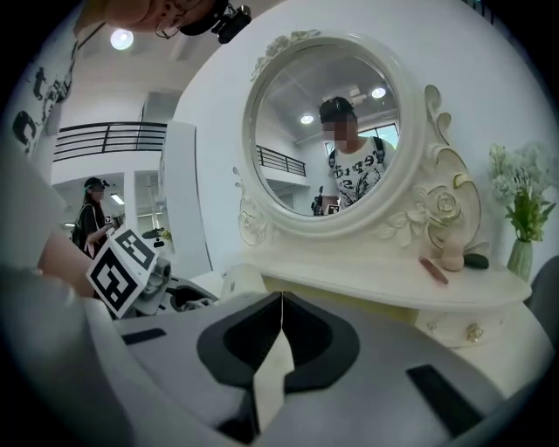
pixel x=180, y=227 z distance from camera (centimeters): 87.1
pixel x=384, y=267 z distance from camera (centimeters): 20.8
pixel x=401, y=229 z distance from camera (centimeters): 19.4
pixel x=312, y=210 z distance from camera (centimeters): 34.4
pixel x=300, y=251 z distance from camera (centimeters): 34.6
